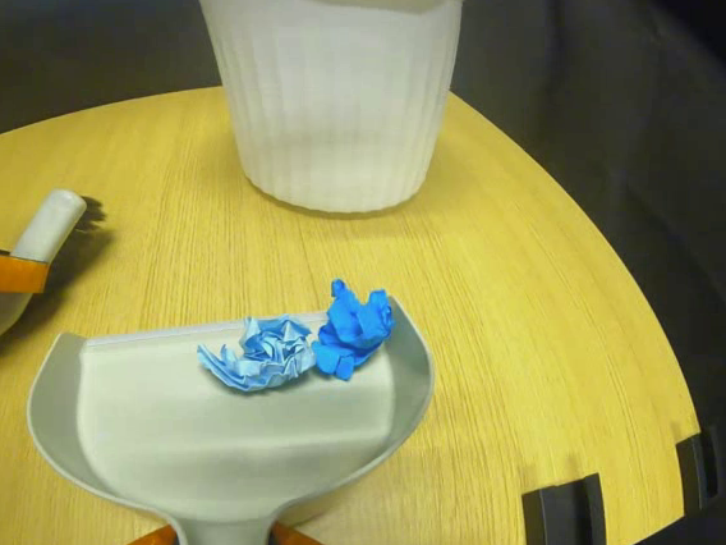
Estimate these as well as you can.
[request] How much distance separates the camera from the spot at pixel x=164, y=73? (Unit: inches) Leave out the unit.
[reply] 22.7
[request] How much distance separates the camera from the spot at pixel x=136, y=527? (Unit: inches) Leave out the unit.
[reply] 6.3
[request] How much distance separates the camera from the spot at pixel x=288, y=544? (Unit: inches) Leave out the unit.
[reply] 4.0
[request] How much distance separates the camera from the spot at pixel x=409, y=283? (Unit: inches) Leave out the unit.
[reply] 12.9
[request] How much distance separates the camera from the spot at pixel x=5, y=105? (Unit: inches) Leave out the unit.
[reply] 19.5
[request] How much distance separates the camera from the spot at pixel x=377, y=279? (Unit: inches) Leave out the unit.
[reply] 12.8
